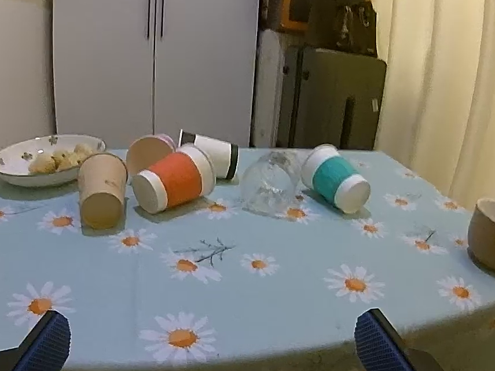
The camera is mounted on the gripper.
> If the image is rotated 180 degrees, which side of the beige cup at (102, 176) does the orange-banded paper cup at (179, 179) end up on: right or left?
Left
> Reading the picture like a line of English text, which of the beige cup at (102, 176) or the orange-banded paper cup at (179, 179) would you reach first?
The beige cup
> A card covers exactly one half of the image, right or left. Which half must it be if the part of the bowl at (11, 163) is hidden?
Left
